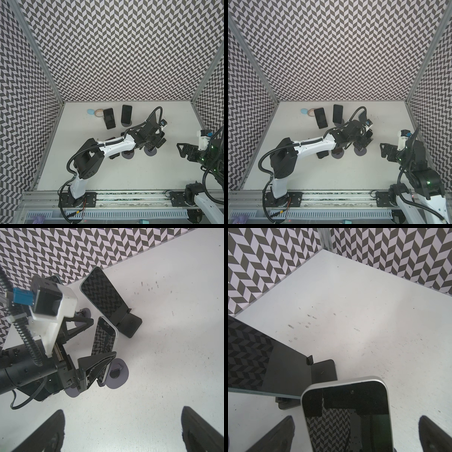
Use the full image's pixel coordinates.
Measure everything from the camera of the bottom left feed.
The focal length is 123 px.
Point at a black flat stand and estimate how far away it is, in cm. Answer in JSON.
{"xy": [130, 326], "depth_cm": 39.8}
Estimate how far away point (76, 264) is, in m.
0.588
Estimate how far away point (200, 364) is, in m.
0.298
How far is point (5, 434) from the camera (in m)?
0.462
